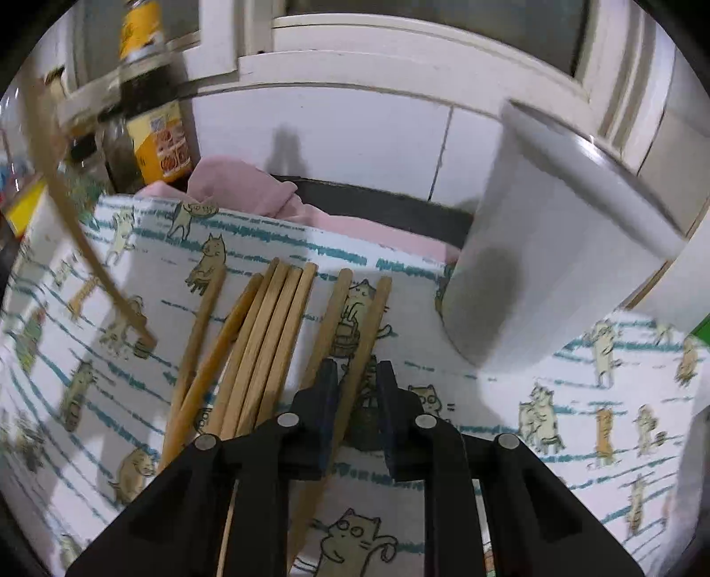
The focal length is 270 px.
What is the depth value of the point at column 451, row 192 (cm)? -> Approximately 23.3 centimeters.
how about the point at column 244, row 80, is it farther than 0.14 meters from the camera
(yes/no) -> yes
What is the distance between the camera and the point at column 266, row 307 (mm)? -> 148 millimeters, roughly.
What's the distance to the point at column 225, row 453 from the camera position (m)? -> Roughly 0.065 meters from the viewpoint.
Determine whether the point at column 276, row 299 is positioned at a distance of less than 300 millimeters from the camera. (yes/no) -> yes
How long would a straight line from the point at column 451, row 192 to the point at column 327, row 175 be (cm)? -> About 12.0 centimeters apart.
